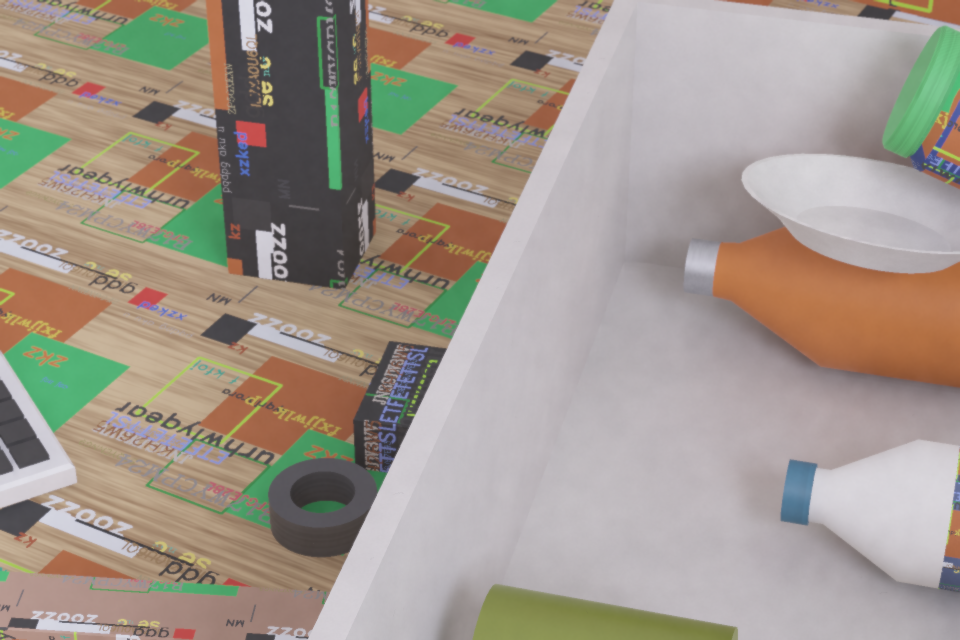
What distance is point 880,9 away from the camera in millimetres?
1484

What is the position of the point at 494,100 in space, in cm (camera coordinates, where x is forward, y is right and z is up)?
(137.2, 1.0, 14.7)

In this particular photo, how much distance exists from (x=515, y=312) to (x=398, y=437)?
149 millimetres

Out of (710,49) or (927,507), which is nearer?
(927,507)

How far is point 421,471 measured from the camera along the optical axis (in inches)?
30.70

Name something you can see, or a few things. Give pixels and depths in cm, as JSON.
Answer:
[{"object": "plate", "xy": [861, 210], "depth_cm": 107.1}, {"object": "box", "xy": [392, 402], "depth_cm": 104.3}]

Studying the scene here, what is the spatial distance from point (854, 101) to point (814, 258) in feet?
0.32

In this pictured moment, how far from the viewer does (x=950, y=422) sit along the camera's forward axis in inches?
42.43

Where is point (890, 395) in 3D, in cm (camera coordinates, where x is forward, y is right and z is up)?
(109.7, 22.0, -4.0)

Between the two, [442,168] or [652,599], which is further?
[442,168]

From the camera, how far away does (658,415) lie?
42.63 inches

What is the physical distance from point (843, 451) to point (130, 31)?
64.9 centimetres

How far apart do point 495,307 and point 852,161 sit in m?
0.30

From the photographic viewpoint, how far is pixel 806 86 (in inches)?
43.80

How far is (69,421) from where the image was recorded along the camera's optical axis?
1.08 m

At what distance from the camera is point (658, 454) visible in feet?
3.46

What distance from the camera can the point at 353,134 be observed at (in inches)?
45.53

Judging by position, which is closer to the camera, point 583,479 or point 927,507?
point 927,507
